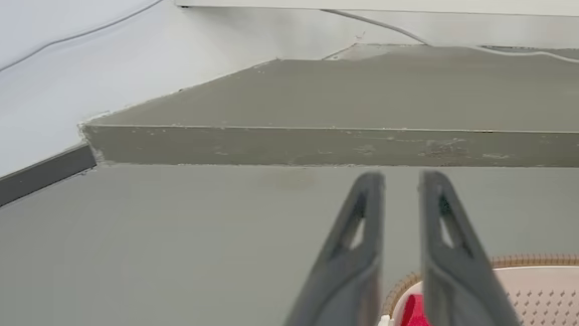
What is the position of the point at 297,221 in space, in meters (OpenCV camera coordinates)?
(0.013, 0.087, 0.738)

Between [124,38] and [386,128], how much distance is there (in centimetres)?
43.0

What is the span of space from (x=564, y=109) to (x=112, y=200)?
0.760 meters

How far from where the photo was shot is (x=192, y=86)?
36.55 inches

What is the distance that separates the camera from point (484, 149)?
0.772m

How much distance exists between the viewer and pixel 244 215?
0.760 meters

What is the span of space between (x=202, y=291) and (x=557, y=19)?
87.6 centimetres

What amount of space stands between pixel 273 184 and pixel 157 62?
0.283 meters

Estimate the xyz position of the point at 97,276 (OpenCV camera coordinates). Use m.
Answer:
(-0.248, 0.148, 0.698)

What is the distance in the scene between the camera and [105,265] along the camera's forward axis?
71.4 cm

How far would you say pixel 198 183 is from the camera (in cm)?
82.6

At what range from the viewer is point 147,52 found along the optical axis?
2.783ft

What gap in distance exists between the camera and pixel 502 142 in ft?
2.494

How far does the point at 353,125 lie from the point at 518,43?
0.488m

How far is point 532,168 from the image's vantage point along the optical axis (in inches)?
30.61

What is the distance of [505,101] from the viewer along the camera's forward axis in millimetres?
821

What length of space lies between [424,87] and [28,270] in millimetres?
674

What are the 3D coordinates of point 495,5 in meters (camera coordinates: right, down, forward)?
(0.331, -0.257, 0.749)
